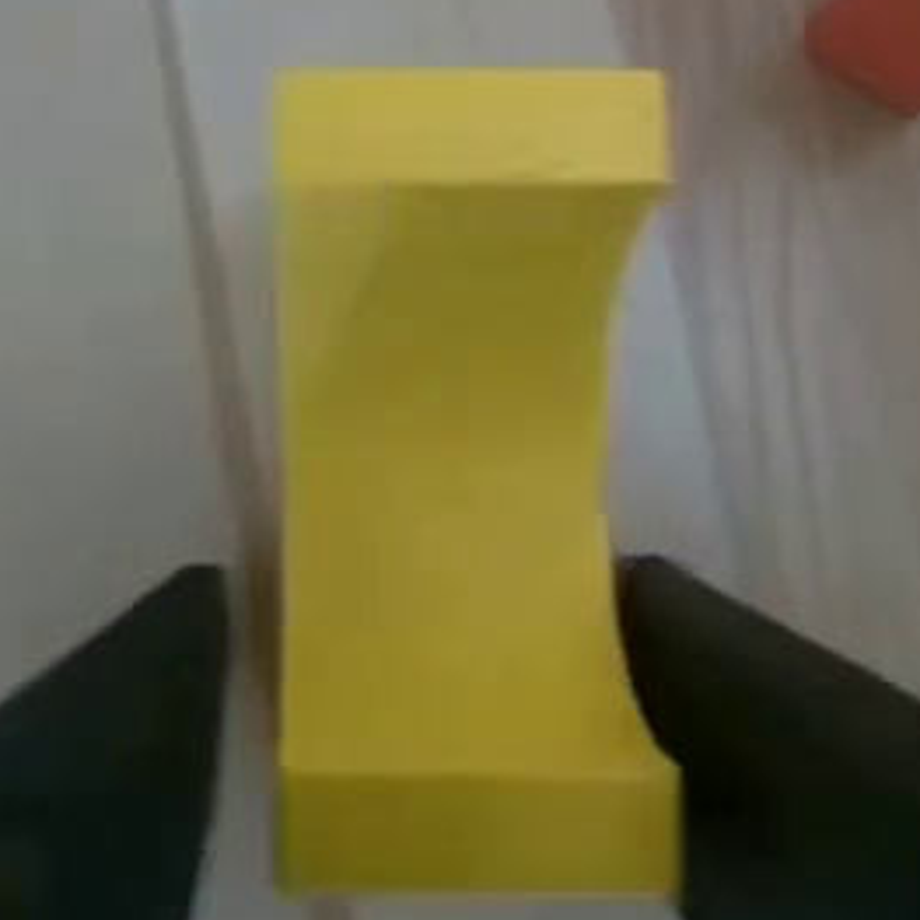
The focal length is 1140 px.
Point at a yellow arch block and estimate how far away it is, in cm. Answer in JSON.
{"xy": [477, 778], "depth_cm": 8.2}
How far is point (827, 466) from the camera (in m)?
0.108
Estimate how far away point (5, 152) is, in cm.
11.1
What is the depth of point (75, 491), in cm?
11.0
